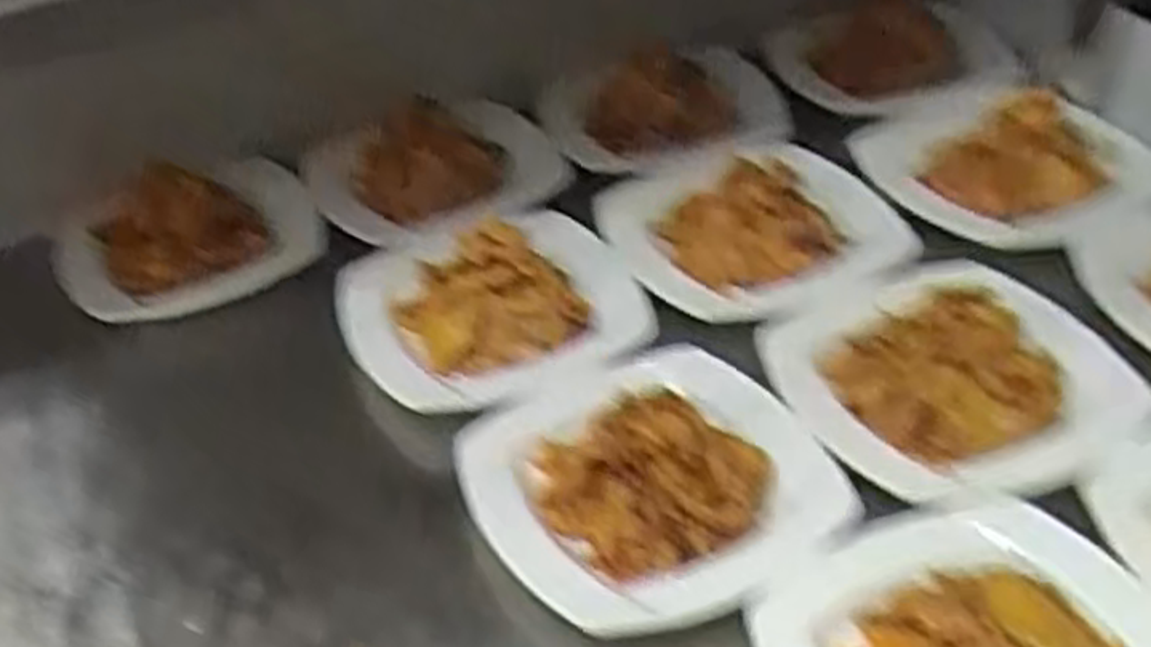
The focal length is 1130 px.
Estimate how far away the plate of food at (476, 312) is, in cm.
79.9
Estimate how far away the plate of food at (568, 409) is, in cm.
66.9
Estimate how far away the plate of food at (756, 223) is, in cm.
79.5
